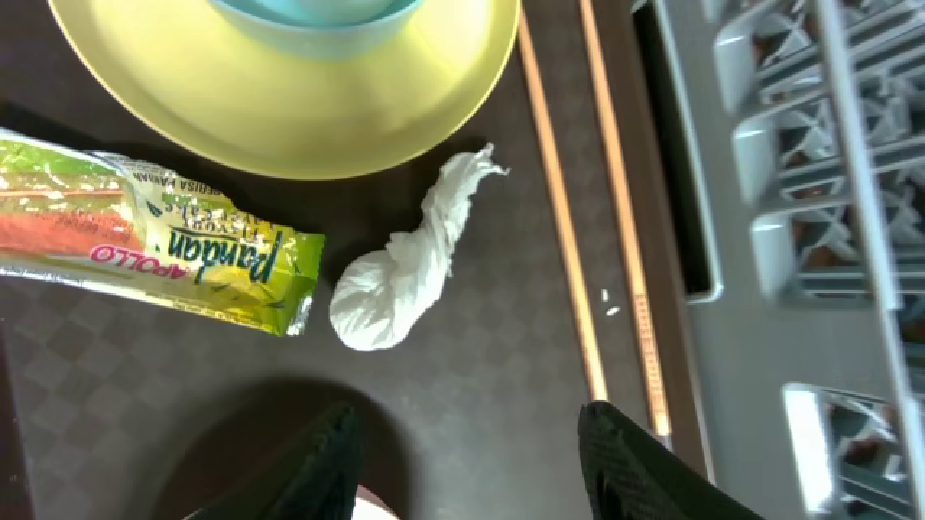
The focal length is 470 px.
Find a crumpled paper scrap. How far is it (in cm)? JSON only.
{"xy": [398, 275], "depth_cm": 19.0}
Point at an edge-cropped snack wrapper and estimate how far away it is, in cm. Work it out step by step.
Pixel: (159, 237)
Edge pixels: (138, 299), (166, 169)
Apparent size = √((166 - 138)² + (299 - 169)²) = 133 px
Actual size ≈ 4.9 cm
Depth = focal length × actual size / apparent size = 470 × 4.9 / 133 = 17.3 cm
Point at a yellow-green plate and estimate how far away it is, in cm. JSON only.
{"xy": [289, 100], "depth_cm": 20.1}
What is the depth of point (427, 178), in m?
0.216
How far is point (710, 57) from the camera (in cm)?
20.1
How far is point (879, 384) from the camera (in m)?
0.160
